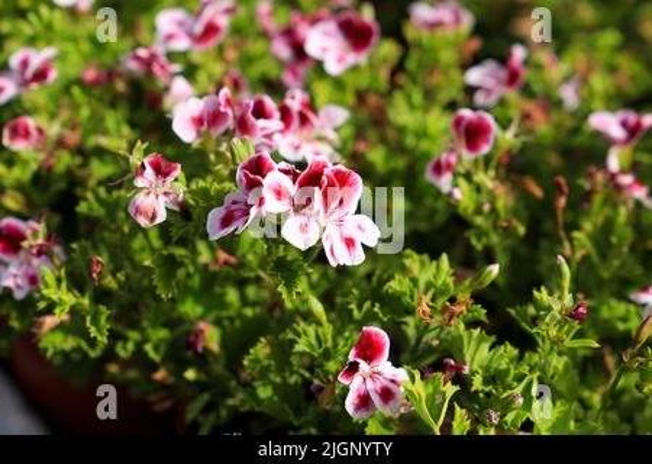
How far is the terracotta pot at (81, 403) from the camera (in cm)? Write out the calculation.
Edges: (8, 355), (183, 434)
Physical size ≈ 10.3 cm
Size in pixels = √((183 − 8)² + (434 − 355)²) = 192 px
Focal length ≈ 1410 px
Distance = focal length × physical size ÷ size in pixels = 1410 × 10.3 ÷ 192 = 75.6 cm
